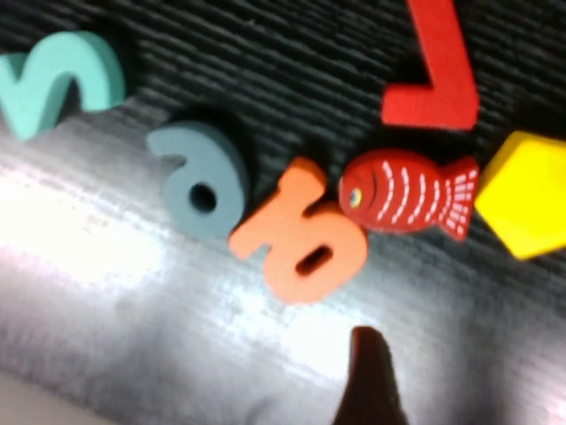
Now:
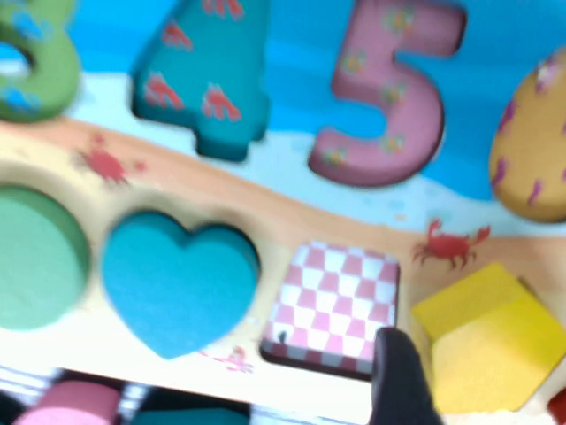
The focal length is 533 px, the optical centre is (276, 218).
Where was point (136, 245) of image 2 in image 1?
out of view
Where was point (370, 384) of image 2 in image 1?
on the gripper
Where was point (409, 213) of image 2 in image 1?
out of view
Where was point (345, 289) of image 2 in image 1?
out of view
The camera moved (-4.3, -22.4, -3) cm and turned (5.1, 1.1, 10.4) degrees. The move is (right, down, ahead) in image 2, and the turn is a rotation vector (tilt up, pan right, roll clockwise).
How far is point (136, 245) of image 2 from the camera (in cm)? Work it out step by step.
Same point in image 1: out of view, so can't triangulate
Depth ≈ 11.2 cm
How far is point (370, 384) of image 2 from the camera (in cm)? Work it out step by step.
Same point in image 1: it moves with the camera, so can't triangulate
Depth ≈ 8.8 cm
